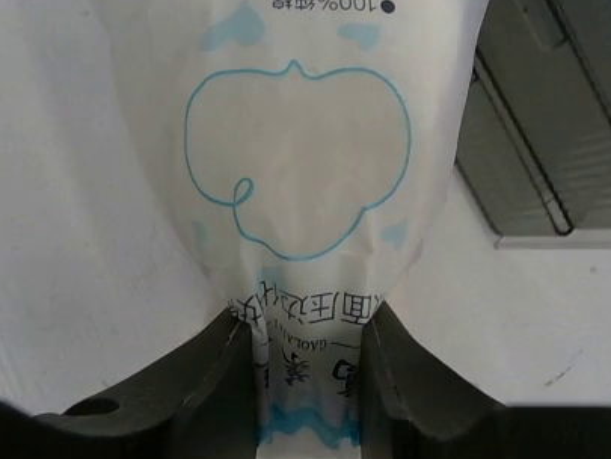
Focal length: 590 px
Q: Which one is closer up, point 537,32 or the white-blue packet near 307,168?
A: The white-blue packet near 307,168 is closer to the camera.
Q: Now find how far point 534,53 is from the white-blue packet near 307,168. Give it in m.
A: Estimated: 0.159m.
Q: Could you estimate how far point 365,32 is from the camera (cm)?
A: 11.3cm, roughly.
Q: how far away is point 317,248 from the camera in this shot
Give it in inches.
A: Looks like 4.5in.
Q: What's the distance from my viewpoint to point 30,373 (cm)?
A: Approximately 25.0cm.
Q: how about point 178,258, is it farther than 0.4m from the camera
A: nope
